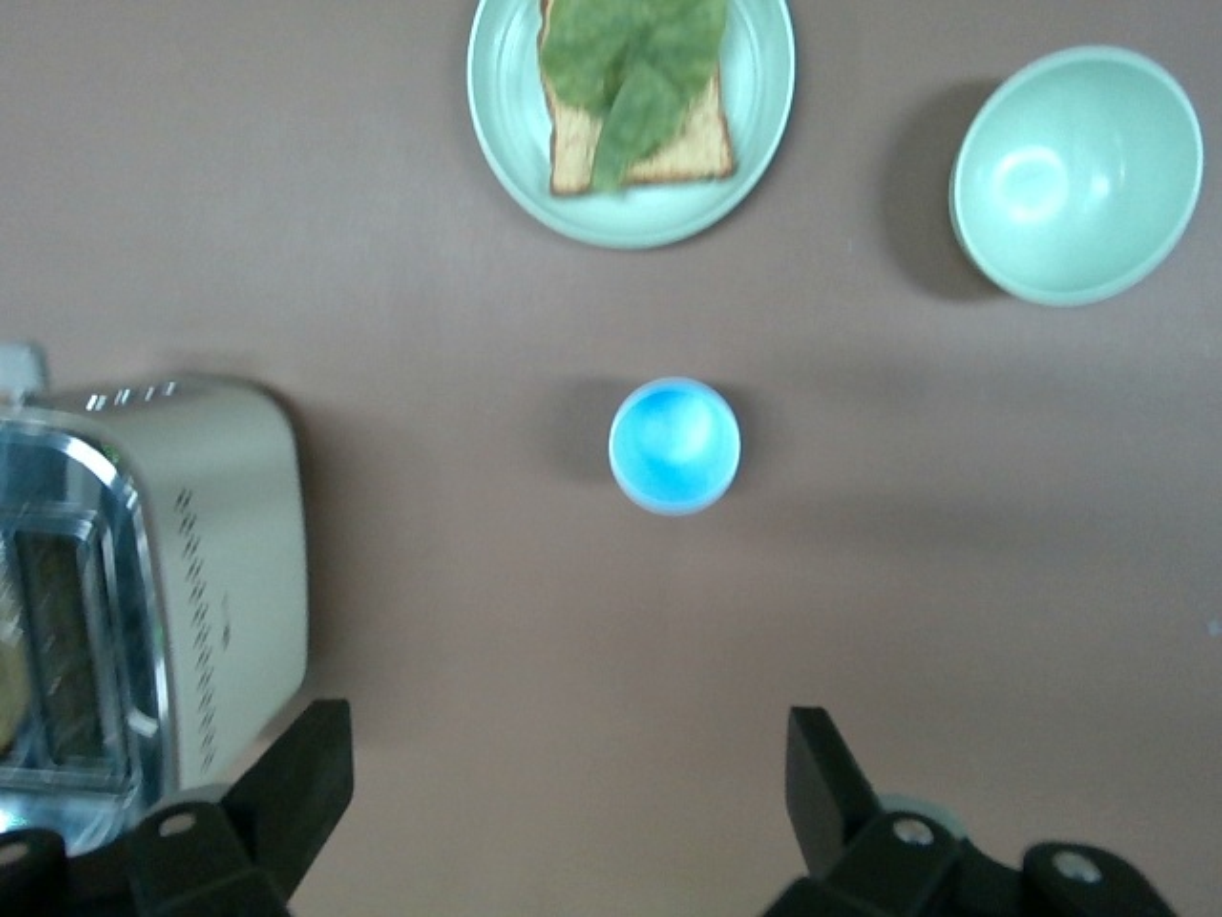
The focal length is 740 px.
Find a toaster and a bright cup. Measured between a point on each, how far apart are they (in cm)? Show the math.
Toaster: pixel (155, 526), depth: about 37.5 cm
Bright cup: pixel (676, 444), depth: about 51.0 cm
Gap across the image: about 28.0 cm
Depth gap = 51.0 - 37.5 = 13.5 cm
Distance = sqrt(gap across the image^2 + depth gap^2) = sqrt(28.0^2 + 13.5^2) = 31.1 cm
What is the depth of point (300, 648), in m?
0.541
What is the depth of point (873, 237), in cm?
48.1
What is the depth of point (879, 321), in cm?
49.3
